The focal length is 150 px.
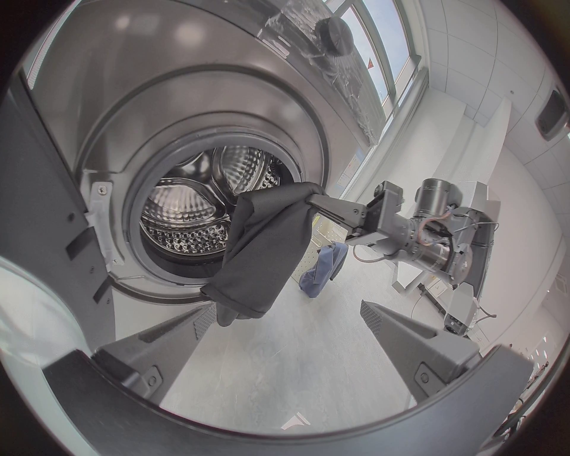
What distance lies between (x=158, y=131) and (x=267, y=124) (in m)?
0.13

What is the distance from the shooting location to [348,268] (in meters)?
1.41

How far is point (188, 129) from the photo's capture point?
127 millimetres

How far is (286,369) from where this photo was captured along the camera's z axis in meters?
0.46

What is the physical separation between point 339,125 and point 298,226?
20.4 centimetres

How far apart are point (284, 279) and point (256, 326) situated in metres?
0.52

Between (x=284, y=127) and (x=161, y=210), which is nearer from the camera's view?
(x=284, y=127)

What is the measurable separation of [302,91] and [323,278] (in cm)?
72.3

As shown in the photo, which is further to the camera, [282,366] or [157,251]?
[282,366]

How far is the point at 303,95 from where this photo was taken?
0.16m

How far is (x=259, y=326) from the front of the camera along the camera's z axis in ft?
1.90

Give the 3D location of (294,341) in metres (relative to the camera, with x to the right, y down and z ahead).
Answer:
(0.045, 0.502, 0.586)

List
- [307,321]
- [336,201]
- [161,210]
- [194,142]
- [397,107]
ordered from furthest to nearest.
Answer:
[397,107] → [307,321] → [161,210] → [336,201] → [194,142]

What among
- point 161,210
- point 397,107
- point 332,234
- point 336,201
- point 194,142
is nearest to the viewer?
point 194,142

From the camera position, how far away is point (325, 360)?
1.814 feet

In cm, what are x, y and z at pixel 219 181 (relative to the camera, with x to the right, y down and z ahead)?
(-22.0, -15.7, 48.7)

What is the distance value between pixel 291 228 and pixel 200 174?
39.5 cm

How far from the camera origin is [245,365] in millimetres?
421

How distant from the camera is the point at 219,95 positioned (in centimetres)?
12.2

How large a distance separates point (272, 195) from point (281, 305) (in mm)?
697

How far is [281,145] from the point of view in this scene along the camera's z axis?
209 mm

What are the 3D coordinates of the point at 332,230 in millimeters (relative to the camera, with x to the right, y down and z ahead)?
(349, 19, 1092)

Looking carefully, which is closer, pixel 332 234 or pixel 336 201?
pixel 336 201
